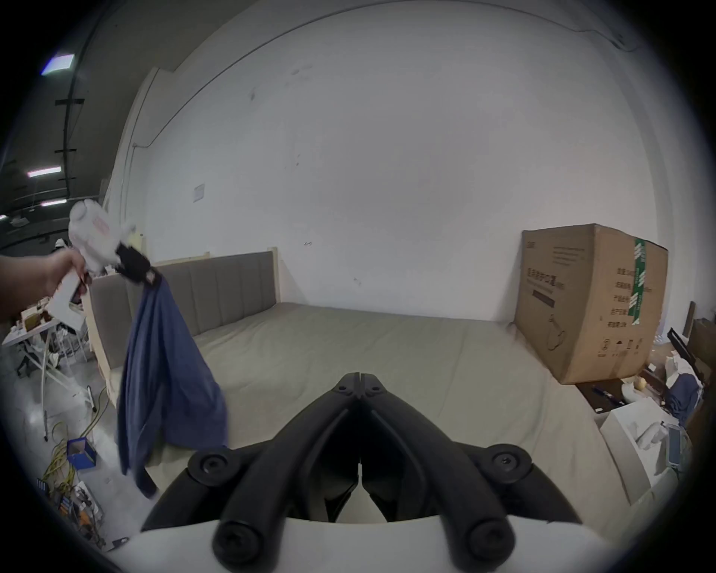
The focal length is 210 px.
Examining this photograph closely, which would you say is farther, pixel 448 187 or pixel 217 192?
pixel 217 192

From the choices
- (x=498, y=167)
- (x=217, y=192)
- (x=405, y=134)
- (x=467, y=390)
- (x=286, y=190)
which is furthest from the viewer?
(x=217, y=192)

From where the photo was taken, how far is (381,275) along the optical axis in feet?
3.899

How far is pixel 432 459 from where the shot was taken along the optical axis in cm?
4.7

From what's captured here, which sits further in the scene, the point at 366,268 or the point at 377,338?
the point at 366,268

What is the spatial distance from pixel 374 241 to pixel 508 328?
85.5 cm

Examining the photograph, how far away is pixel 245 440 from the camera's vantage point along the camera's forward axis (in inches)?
12.87

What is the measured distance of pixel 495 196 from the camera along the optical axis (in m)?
0.890

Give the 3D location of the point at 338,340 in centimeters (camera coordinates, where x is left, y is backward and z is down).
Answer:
(7.6, -84.0, 21.6)

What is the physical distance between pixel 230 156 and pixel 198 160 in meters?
0.625

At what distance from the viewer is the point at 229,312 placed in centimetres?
101.3

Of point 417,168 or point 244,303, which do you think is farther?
point 244,303

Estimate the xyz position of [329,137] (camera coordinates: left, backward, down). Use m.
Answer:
(0.178, -1.123, -0.946)

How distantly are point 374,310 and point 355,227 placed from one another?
49.4 cm

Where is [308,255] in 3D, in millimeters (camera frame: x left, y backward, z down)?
(317, -1326, -202)

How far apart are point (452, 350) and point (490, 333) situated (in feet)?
0.926

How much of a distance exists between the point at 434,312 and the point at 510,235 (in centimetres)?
59.4

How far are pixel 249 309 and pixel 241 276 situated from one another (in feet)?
0.675

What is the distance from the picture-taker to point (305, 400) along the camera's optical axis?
1.576 feet

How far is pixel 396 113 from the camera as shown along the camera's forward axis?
37.69 inches

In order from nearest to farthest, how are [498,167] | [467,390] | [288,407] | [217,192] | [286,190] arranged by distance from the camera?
[288,407] → [467,390] → [498,167] → [286,190] → [217,192]

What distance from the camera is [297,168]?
48.56 inches

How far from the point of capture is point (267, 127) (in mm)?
1245
